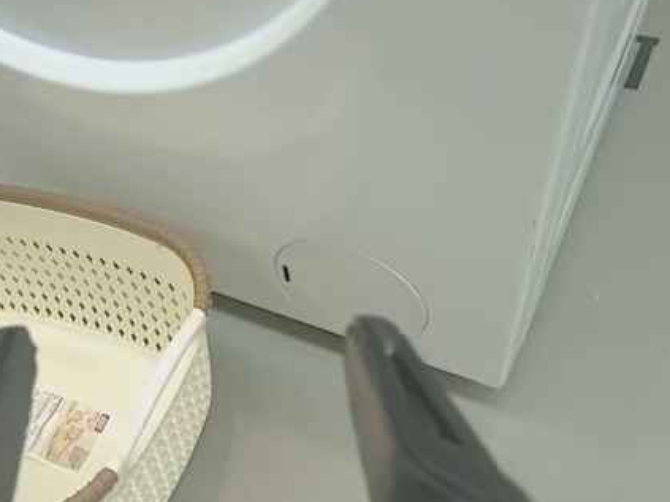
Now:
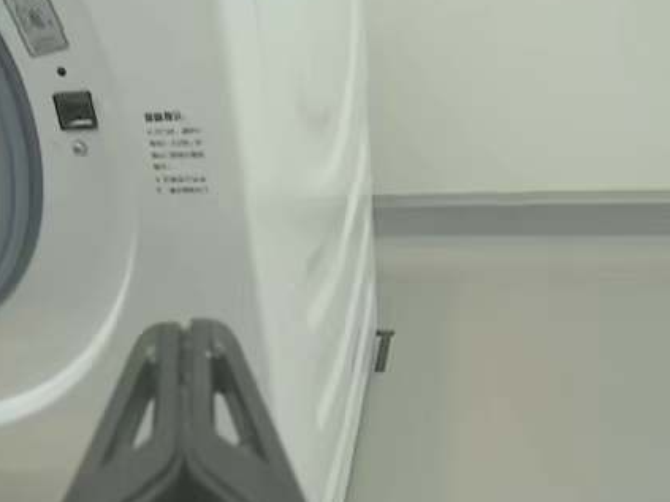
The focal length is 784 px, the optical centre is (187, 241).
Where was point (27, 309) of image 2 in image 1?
out of view
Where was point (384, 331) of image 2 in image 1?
[646, 37]
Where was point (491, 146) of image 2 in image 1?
out of view
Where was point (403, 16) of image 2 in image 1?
out of view
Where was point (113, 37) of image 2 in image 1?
out of view
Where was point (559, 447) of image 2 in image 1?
out of view
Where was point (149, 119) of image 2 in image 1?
out of view
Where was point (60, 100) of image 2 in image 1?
out of view
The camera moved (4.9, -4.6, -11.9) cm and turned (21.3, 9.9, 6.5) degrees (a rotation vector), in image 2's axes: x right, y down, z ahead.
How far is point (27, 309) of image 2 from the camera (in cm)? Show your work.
Same point in image 1: out of view, so can't triangulate
Depth ~ 50.4 cm
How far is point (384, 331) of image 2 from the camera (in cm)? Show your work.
Same point in image 1: (646, 37)
Lens distortion: small
Corrected for the turn = (646, 37) rotated by (-21.3, -9.9, -6.5) degrees = (460, 300)
Shift in x = 460 - 384 = 76 px
Pixels from centre = 460 - 187 = 273 px
Depth = (focal length * move right - pixels from centre * move ahead) / shift = (784 * 4.9 - 273 * (-11.9)) / 76 = (3841.6 - (-3248.7)) / 76 = 7090.3 / 76 = 93.3 cm
